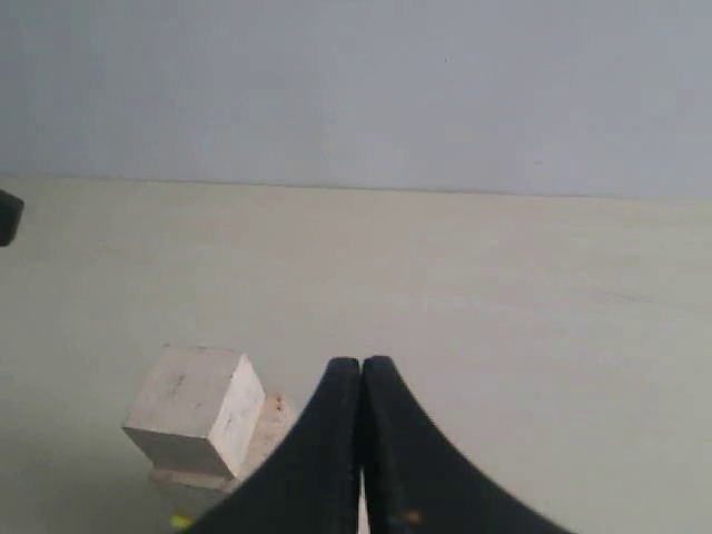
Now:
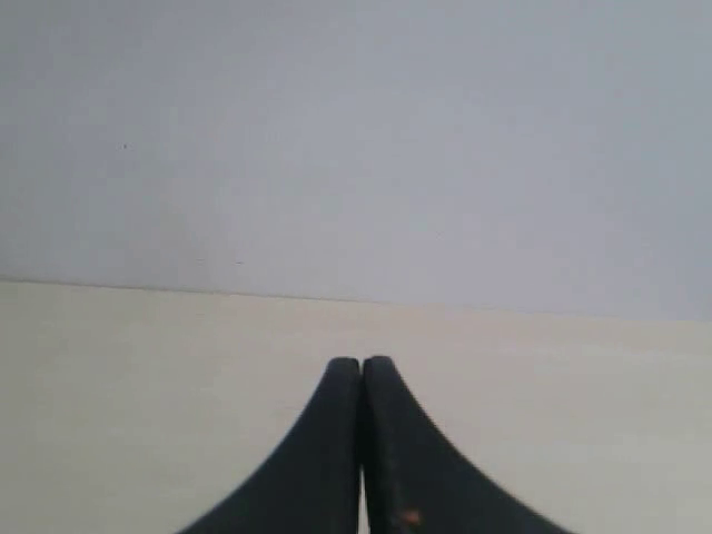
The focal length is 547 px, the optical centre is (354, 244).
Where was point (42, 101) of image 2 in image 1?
[379, 23]
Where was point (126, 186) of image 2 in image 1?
[438, 94]
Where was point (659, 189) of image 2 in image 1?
out of view
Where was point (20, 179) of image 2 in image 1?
[353, 97]
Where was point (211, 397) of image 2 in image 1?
[521, 281]
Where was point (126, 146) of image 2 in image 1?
[443, 55]
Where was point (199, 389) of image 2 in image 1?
[508, 274]
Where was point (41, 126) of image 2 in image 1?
[375, 46]
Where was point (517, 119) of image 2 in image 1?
out of view
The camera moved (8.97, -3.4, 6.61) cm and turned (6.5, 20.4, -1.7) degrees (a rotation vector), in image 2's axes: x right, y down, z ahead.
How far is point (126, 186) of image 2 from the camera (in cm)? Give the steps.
Match in image 1: (438, 94)
Lens distortion: small
With the camera's turn undone = (438, 94) rotated by (-6.5, -20.4, 1.7) degrees = (245, 158)
Disparity in x = 245 - 126 = 119 px
Pixels from centre = 245 - 354 = -109 px
Depth = (focal length × move right - pixels from centre × move ahead) / disparity = (547 × 8.97 - (-109) × 6.61) / 119 = (4906.59 - (-720.49)) / 119 = 5627.08 / 119 = 47.3 cm
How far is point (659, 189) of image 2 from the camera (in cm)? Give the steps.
Match in image 1: out of view, so can't triangulate
Depth ≈ 51.6 cm
